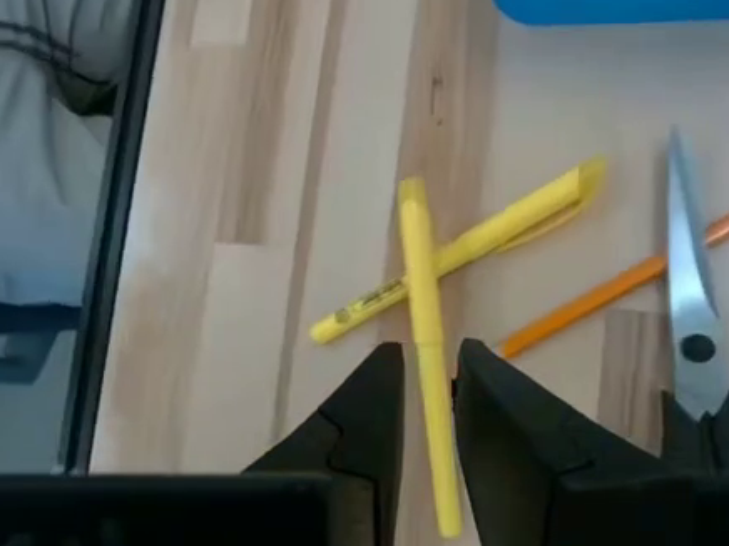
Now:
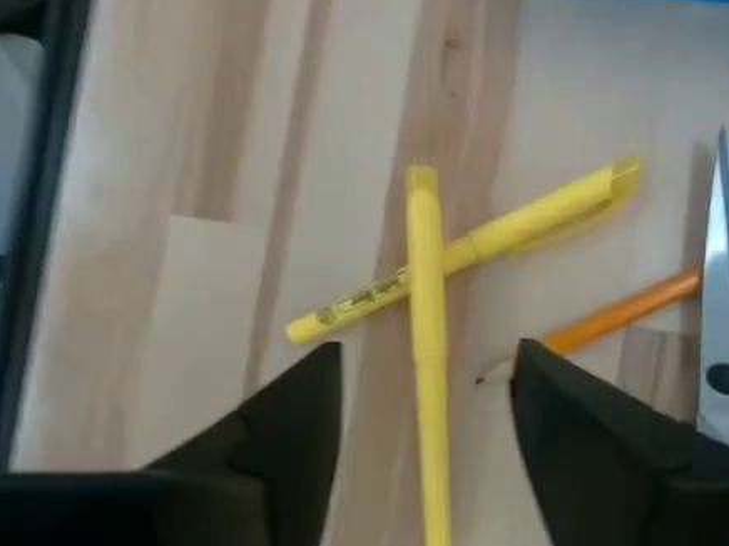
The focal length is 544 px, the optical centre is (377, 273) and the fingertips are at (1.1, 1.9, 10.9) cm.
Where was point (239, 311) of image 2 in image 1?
[272, 320]
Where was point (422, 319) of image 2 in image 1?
[419, 315]
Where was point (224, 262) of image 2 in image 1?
[258, 279]
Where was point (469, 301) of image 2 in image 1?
[464, 295]
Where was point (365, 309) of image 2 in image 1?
[376, 308]
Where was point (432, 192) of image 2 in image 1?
[420, 203]
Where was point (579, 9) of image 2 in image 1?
[545, 40]
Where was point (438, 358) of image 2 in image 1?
[434, 343]
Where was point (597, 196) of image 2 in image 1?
[568, 196]
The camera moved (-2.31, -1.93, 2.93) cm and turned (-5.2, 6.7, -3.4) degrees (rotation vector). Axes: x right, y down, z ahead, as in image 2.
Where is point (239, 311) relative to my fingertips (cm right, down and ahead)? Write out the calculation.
In image 1: (272, 320)
Lens distortion: small
Without the rotation = (272, 320) rotated by (5.2, -6.7, 3.4) degrees = (203, 263)
Disparity in y = 263 - 311 = -48 px
Pixels from centre = 263 - 273 = -10 px
Depth = (focal length * move down - pixels from centre * move ahead) / disparity = (544 * (-1.93) - (-10) * 2.93) / (-48) = (-1049.92 - (-29.3)) / (-48) = -1020.62 / (-48) = 21.3 cm
Right of the camera = (x - centre x) * depth / focal length = (239 - 377) * 21.3 / 544 = -5.4 cm
Down from the camera = (y - centre y) * depth / focal length = (311 - 273) * 21.3 / 544 = 1.5 cm
From the fingertips = (right, down, depth) - fingertips = (-5.4, 1.5, 21.3) - (1.1, 1.9, 10.9) = (-6.5, -0.4, 10.4) cm
Is that point where the fingertips would close? no
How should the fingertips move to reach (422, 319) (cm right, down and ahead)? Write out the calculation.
In image 1: (419, 315)
Lens distortion: small
Without the rotation = (419, 315) rotated by (5.2, -6.7, 3.4) degrees = (354, 266)
Disparity in x = 354 - 422 = -68 px
Pixels from centre = 354 - 377 = -23 px
Depth = (focal length * move right - pixels from centre * move ahead) / disparity = (544 * (-2.31) - (-23) * 2.93) / (-68) = (-1256.64 - (-67.39)) / (-68) = -1189.25 / (-68) = 17.5 cm
Right of the camera = (x - centre x) * depth / focal length = (422 - 377) * 17.5 / 544 = 1.4 cm
Down from the camera = (y - centre y) * depth / focal length = (319 - 273) * 17.5 / 544 = 1.5 cm
From the fingertips = (right, down, depth) - fingertips = (1.4, 1.5, 17.5) - (1.1, 1.9, 10.9) = (0.3, -0.4, 6.6) cm
Is that point where the fingertips would close? no
